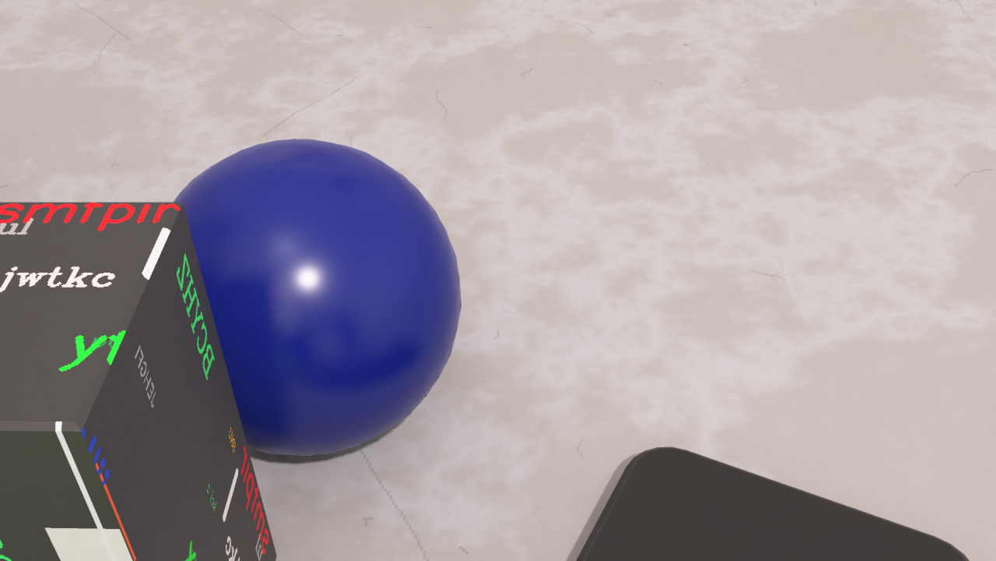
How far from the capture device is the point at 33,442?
0.419 ft

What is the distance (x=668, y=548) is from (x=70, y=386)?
12.1 cm

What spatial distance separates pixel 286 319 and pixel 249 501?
0.034 metres

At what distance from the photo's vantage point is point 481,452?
0.780 ft

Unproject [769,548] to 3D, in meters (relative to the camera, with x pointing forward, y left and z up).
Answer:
(0.206, -0.052, -0.052)

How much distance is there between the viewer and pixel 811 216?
0.986 ft

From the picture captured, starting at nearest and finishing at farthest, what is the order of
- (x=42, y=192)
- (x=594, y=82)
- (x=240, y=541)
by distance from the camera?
1. (x=240, y=541)
2. (x=42, y=192)
3. (x=594, y=82)

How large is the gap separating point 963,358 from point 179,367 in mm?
186

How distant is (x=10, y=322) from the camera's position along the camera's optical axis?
0.459ft

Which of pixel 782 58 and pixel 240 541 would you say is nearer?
pixel 240 541

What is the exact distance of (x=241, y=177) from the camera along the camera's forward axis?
206mm

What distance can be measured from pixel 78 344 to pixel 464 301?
5.80 inches

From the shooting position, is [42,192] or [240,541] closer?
[240,541]

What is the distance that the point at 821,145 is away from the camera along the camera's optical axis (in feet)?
1.075

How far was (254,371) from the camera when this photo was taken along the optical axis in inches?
7.80

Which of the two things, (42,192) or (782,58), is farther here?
(782,58)

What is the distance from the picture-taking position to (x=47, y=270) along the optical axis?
0.148 meters

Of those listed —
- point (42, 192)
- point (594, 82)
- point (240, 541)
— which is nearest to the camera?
point (240, 541)

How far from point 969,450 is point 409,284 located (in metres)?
0.129

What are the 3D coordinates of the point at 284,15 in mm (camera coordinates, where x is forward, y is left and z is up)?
(405, 81, 100)

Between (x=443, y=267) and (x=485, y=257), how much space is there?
7.5 centimetres

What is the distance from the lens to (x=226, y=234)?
19.8 centimetres

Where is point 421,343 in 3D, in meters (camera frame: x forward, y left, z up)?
(0.210, 0.015, -0.012)
